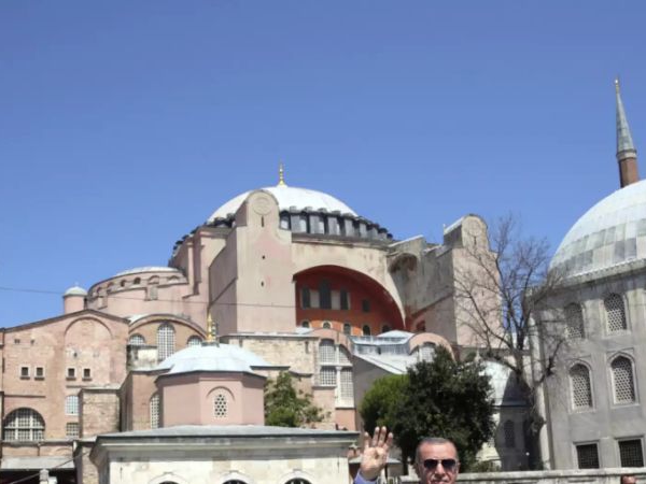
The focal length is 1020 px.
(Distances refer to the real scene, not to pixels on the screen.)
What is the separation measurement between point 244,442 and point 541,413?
1250 centimetres

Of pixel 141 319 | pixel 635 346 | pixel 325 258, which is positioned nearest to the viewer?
pixel 635 346

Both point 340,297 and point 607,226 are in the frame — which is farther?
point 340,297

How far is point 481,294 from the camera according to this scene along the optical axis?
39.2 metres

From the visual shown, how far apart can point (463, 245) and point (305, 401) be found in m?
11.9

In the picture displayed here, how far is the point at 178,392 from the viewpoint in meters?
24.7

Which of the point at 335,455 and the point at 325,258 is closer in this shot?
the point at 335,455

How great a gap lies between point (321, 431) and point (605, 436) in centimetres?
1050

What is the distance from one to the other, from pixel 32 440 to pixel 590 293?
18.4 m

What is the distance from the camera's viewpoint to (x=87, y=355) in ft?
117

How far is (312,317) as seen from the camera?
45.2m

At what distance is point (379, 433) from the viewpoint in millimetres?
4539

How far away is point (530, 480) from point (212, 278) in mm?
22049

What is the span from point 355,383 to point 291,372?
176 inches

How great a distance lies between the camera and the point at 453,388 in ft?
90.6

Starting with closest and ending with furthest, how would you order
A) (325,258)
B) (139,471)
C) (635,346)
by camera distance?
(139,471) → (635,346) → (325,258)

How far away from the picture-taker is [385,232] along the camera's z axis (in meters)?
50.7

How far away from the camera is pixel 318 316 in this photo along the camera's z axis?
4528 cm

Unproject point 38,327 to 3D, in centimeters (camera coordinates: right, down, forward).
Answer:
(-988, 297, 3511)

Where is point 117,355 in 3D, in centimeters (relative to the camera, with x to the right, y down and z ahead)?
(-729, 404, 3602)

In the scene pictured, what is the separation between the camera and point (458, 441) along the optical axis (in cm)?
2717

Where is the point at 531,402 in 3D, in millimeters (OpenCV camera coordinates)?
(6078, 4698, 29734)

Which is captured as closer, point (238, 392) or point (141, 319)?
point (238, 392)
